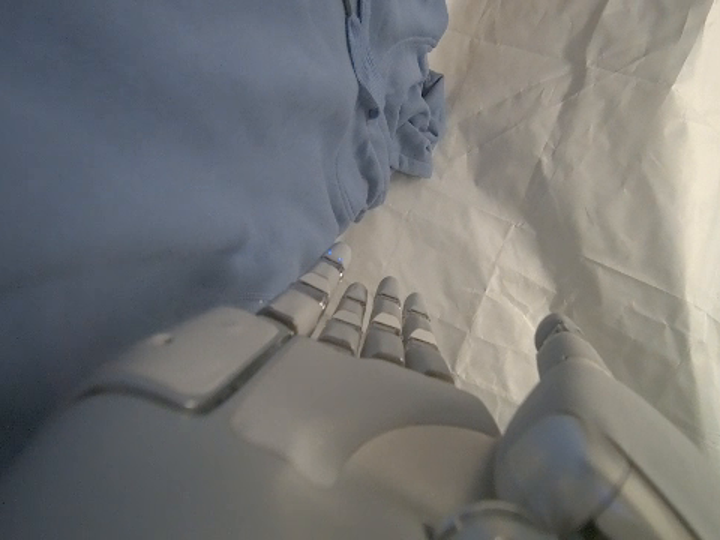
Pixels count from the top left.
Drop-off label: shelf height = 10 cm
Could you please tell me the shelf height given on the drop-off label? The shelf height given is 10 cm.
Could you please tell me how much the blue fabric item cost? Can't tell from the photo.
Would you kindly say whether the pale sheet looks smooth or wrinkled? The pale sheet looks wrinkled.
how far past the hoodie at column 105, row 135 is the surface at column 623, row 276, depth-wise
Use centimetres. 29.6
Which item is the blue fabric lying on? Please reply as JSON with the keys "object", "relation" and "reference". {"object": "blue fabric", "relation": "on", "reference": "white sheet"}
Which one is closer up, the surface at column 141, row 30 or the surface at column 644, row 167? surface at column 141, row 30
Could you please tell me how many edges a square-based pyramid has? Eight edges.
